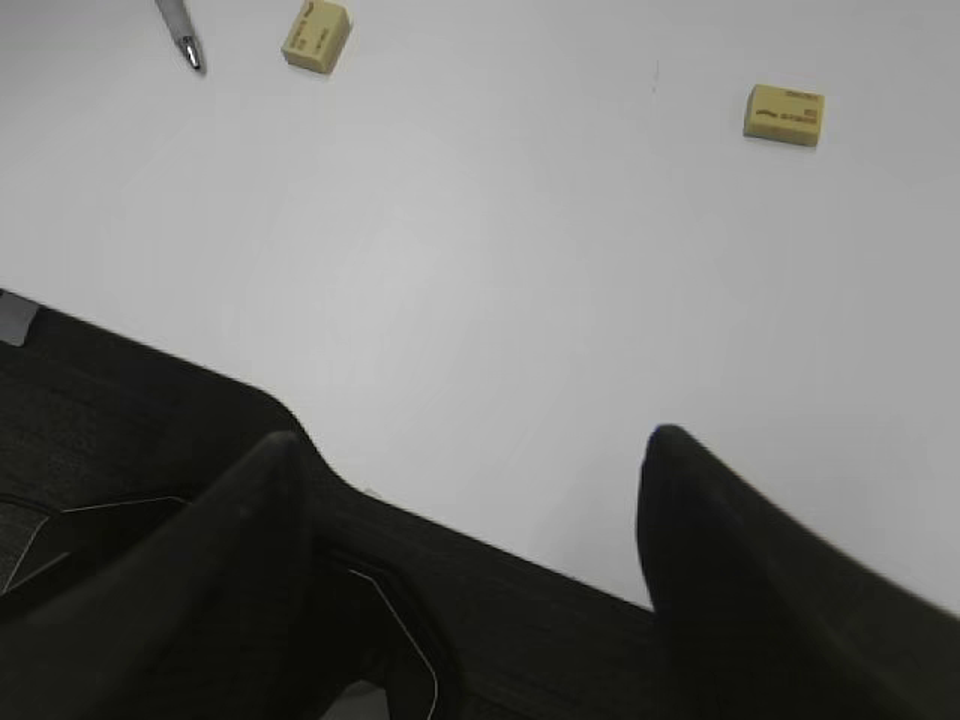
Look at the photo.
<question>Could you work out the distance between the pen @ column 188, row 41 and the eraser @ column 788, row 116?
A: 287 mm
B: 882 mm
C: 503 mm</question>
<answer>A</answer>
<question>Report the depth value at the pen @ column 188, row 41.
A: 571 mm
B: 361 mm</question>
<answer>B</answer>
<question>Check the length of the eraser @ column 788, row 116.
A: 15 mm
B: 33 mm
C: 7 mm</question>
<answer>B</answer>
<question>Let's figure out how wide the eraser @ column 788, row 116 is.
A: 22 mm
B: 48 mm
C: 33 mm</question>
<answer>A</answer>
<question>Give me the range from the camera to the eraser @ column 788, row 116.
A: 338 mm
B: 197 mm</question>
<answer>A</answer>
